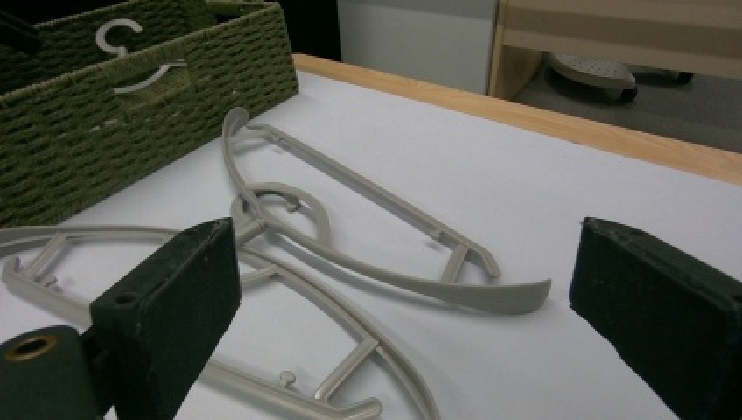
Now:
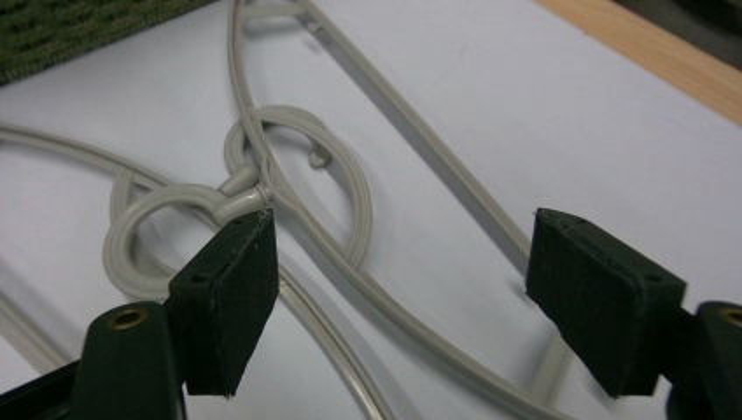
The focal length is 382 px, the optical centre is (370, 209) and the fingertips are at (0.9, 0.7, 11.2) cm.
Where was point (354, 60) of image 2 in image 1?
[305, 151]
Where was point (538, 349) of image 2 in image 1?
[446, 265]
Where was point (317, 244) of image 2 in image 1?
[297, 243]
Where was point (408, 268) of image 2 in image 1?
[358, 247]
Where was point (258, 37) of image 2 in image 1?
[241, 153]
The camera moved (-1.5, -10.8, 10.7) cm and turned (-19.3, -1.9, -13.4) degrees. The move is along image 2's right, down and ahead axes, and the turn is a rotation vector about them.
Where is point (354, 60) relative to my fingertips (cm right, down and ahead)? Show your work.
Match in image 1: (305, 151)
Lens distortion: small
Corrected for the turn = (305, 151) rotated by (19.3, 1.9, 13.4) degrees = (344, -6)
Parallax in y = -6 − 60 = -66 px
Pixels from centre = -6 − 209 = -215 px
Depth = (focal length × move down − pixels from centre × move ahead) ÷ parallax = (382 × (-10.8) − (-215) × 10.7) ÷ (-66) = (-4125.6 − (-2300.5)) ÷ (-66) = -1825.1 ÷ (-66) = 27.7 cm
Right of the camera = (x − centre x) × depth ÷ focal length = (354 − 370) × 27.7 ÷ 382 = -1.2 cm
Down from the camera = (y − centre y) × depth ÷ focal length = (60 − 209) × 27.7 ÷ 382 = -10.8 cm
Offset = (right, down, depth) − fingertips = (-1.2, -10.8, 27.7) − (0.9, 0.7, 11.2) = (-2.1, -11.5, 16.5) cm
Is that point where the fingertips would close? no
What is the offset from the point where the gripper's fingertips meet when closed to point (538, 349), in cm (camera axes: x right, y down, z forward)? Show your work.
Match in image 1: (446, 265)
Lens distortion: small
Corrected for the turn = (446, 265) rotated by (19.3, 1.9, 13.4) degrees = (459, 154)
Parallax in y = 154 − 349 = -195 px
Pixels from centre = 154 − 209 = -55 px
Depth = (focal length × move down − pixels from centre × move ahead) ÷ parallax = (382 × (-10.8) − (-55) × 10.7) ÷ (-195) = (-4125.6 − (-588.5)) ÷ (-195) = -3537.1 ÷ (-195) = 18.1 cm
Right of the camera = (x − centre x) × depth ÷ focal length = (538 − 370) × 18.1 ÷ 382 = 8.0 cm
Down from the camera = (y − centre y) × depth ÷ focal length = (349 − 209) × 18.1 ÷ 382 = 6.6 cm
Offset = (right, down, depth) − fingertips = (8.0, 6.6, 18.1) − (0.9, 0.7, 11.2) = (7.1, 5.9, 6.9) cm
Is that point where the fingertips would close? no
